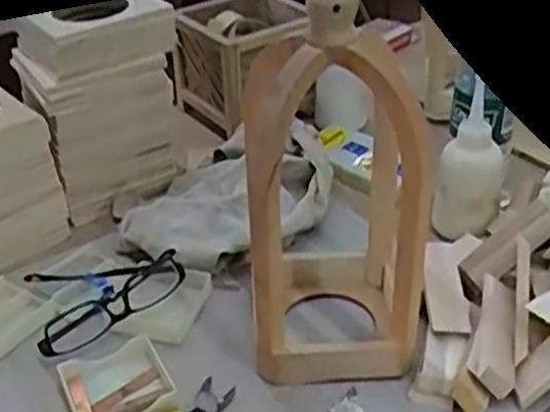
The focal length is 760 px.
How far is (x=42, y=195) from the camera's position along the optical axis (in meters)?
0.728

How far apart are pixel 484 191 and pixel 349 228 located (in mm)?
133

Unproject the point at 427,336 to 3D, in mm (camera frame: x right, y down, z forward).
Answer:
(116, 100, 586)

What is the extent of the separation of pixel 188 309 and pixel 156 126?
9.39 inches

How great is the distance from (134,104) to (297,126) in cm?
17.0

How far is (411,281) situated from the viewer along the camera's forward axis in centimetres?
52.4

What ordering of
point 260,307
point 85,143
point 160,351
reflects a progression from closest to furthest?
1. point 260,307
2. point 160,351
3. point 85,143

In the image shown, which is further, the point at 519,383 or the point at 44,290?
the point at 44,290

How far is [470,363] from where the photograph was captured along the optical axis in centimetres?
54.9

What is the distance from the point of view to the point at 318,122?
3.014 feet

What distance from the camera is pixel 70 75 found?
706 millimetres

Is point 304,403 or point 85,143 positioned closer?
point 304,403

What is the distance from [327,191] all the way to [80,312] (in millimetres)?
274

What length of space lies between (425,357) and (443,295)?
0.060m

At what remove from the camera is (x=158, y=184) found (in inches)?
31.54

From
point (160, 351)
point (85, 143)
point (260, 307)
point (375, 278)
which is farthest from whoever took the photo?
point (85, 143)

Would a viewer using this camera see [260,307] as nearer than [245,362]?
Yes

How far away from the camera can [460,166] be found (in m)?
0.692

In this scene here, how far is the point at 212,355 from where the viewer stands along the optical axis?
0.599 meters

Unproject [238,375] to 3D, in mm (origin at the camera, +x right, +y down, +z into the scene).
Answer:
(-28, 130, 580)

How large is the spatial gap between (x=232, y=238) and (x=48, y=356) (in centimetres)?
18.8

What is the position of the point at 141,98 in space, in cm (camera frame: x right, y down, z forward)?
(-13.5, -10.9, 76.6)

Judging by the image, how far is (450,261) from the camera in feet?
2.105
